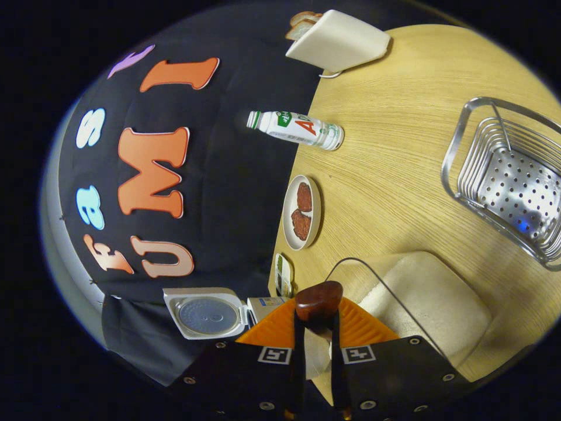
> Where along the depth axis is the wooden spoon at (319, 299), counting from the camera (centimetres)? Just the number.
9.9
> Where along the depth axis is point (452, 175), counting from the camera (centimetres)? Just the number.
13.0
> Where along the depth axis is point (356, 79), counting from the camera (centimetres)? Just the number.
28.7
